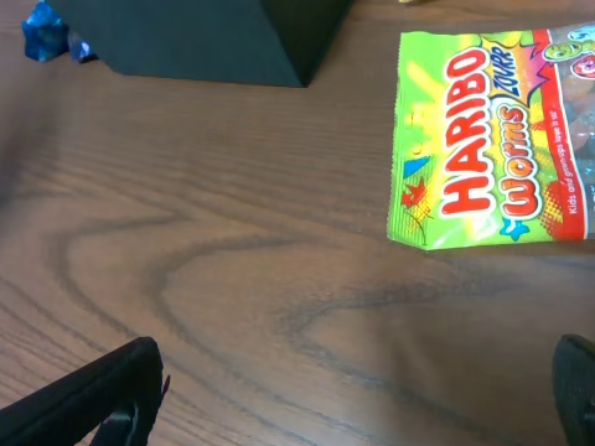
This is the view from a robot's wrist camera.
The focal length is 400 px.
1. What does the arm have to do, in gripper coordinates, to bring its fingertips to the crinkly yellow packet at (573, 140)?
4.2 in right / 1.1 in up / 4.7 in forward
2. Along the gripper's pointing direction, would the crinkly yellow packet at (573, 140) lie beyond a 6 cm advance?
Yep
